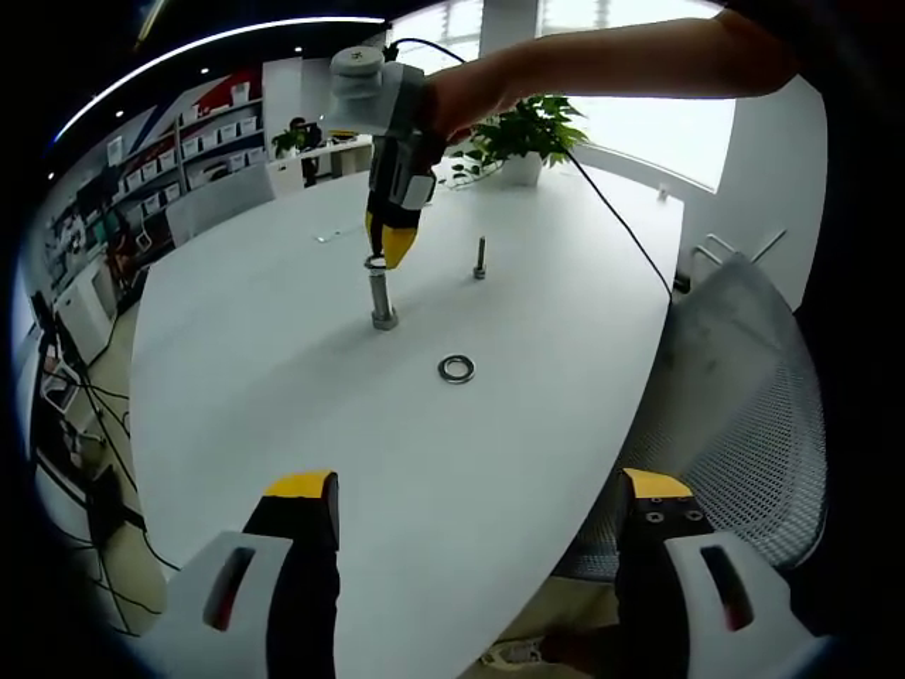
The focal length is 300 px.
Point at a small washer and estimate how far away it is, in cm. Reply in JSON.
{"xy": [460, 360], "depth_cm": 29.7}
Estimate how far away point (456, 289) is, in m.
0.391
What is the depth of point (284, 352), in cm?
28.9
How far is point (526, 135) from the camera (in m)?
0.765
